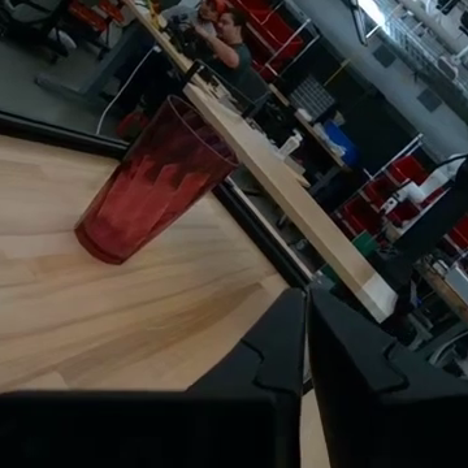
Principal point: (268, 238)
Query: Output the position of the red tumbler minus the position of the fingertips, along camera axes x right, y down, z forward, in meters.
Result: (-0.087, -0.087, 0.259)
